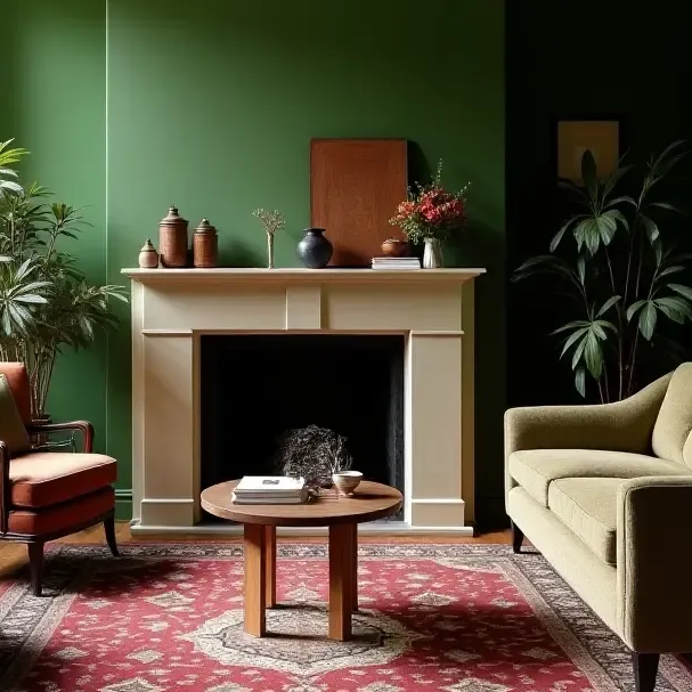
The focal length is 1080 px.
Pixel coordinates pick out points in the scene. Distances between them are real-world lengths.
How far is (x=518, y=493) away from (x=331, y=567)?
4.47ft

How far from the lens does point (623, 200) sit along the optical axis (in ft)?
17.8

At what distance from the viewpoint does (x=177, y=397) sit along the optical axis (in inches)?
211

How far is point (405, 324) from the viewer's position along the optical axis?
5428 millimetres

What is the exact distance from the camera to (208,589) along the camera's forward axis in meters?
4.39

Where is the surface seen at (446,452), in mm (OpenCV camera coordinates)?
(497, 526, 5435)

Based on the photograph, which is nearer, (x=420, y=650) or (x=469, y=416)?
(x=420, y=650)

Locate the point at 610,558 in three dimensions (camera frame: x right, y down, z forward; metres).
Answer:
(0.81, 0.65, 3.39)

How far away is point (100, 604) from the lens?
418cm

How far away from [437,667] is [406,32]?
3.34m

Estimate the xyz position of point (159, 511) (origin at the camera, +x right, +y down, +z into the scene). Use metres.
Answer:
(-0.93, 0.82, 5.37)

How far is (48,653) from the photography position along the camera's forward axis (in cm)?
361

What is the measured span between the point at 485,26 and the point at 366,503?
114 inches

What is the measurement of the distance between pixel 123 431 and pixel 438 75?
2481mm

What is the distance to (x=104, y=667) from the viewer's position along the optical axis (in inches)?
137

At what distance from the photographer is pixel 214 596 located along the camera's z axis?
14.1ft

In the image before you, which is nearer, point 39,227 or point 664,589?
point 664,589

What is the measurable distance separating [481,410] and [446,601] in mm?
1598

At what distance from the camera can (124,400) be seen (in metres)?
5.66

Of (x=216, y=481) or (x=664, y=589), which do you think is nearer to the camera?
(x=664, y=589)

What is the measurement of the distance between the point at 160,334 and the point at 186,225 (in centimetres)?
58
